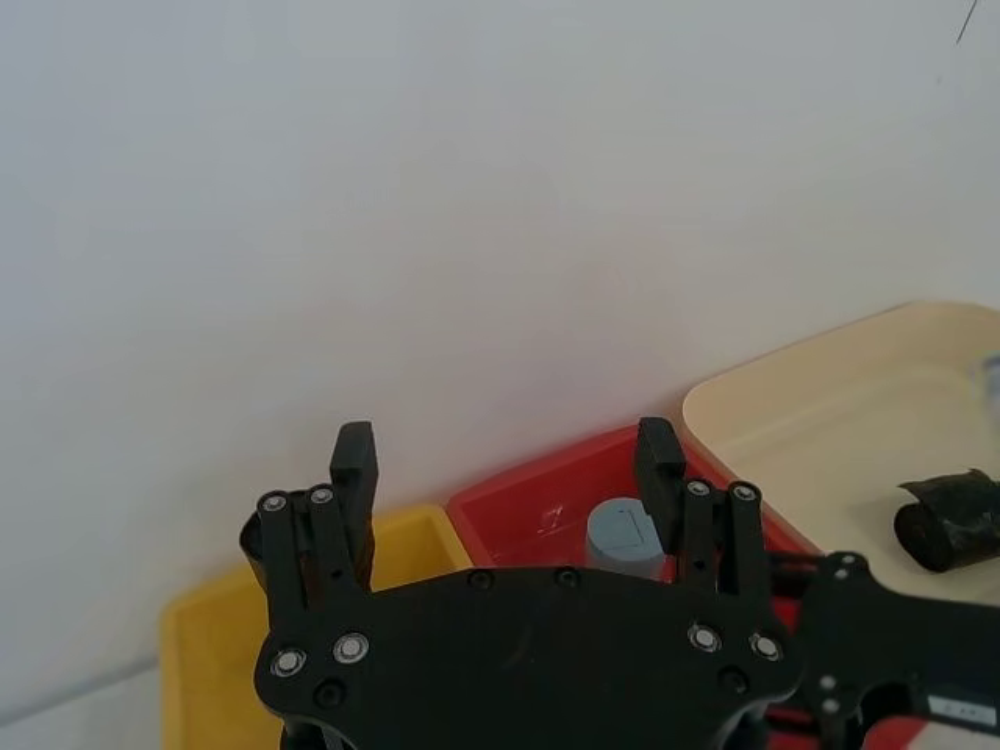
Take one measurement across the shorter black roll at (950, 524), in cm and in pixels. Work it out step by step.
True size ≈ 6.8 cm
Opposite edges: (940, 476), (959, 566)
Size in pixels = √((959 − 940)² + (566 − 476)²) = 92 px
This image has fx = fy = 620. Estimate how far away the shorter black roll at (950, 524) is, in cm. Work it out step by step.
Depth = focal length × true size / size in pixels = 620 × 6.8 / 92 = 45.8 cm
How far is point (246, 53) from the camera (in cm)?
26.6
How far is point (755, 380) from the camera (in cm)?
54.0
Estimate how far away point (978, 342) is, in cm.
59.1
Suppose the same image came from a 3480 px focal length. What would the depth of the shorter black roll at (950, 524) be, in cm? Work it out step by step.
Depth = focal length × true size / size in pixels = 3480 × 6.8 / 92 = 257.2 cm
